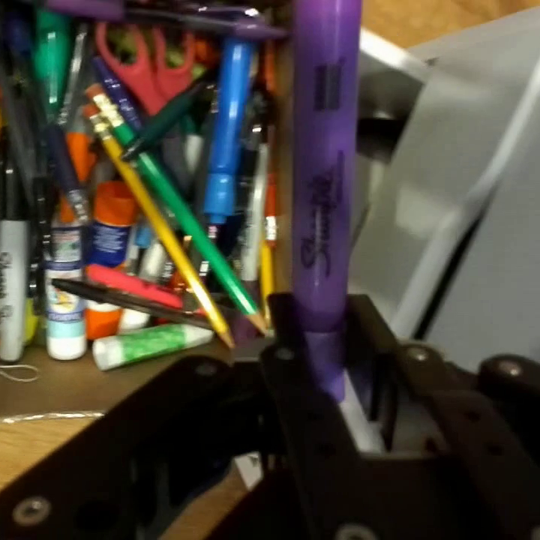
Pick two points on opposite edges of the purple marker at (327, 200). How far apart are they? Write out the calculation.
True span ~ 1.6 cm
Opposite edges: (293, 199), (352, 201)
Span in pixels = sqrt((352 - 293)**2 + (201 - 199)**2) = 59 px
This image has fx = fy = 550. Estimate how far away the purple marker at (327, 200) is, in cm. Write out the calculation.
Depth = focal length * true span / span in pixels = 550 * 1.6 / 59 = 14.9 cm
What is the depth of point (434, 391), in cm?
10.8
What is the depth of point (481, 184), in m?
0.29
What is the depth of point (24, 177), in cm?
29.2
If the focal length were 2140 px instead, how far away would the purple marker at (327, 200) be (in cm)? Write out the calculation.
Depth = focal length * true span / span in pixels = 2140 * 1.6 / 59 = 58.0 cm
